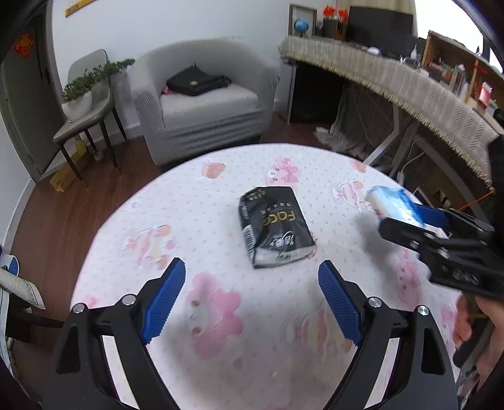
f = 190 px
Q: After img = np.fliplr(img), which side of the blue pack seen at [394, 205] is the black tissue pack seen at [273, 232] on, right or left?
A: right
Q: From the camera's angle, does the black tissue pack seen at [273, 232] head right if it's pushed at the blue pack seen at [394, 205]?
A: yes
